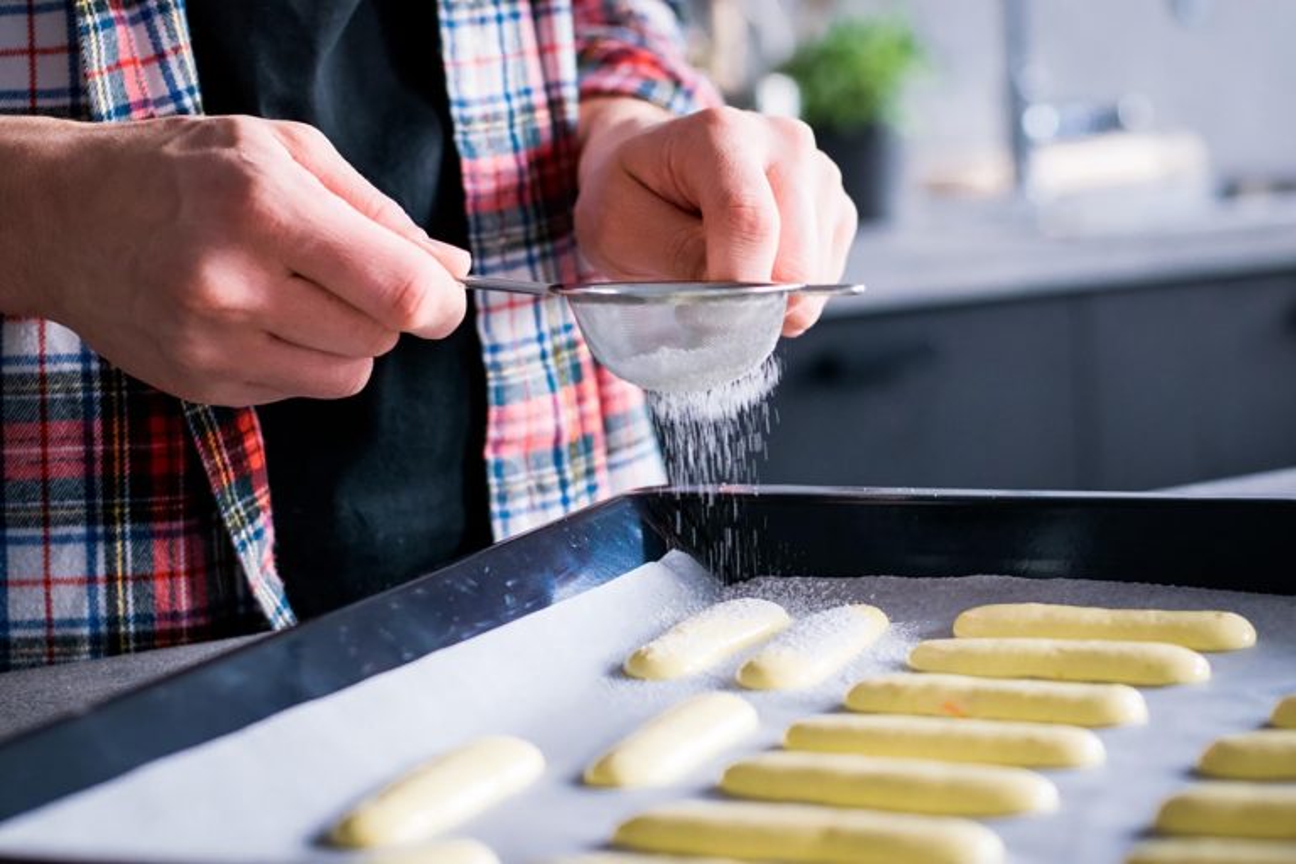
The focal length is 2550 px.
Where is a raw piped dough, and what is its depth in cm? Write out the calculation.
Position in the image: (893, 785)
Edges: (724, 775), (1055, 795)
Apparent size = sqrt((1055 - 724)^2 + (795 - 775)^2) = 332 px
Physical size: about 9.0 cm
Depth = focal length * physical size / apparent size = 2550 * 9.0 / 332 = 69.1 cm
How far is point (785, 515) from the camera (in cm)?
84.6
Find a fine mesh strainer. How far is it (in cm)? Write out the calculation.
Position in the image: (674, 324)
Edges: (464, 284), (859, 291)
Apparent size = sqrt((859 - 464)^2 + (291 - 284)^2) = 395 px
Physical size: about 12.5 cm
Depth = focal length * physical size / apparent size = 2550 * 12.5 / 395 = 80.7 cm
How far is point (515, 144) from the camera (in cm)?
94.5
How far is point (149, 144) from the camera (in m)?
0.726
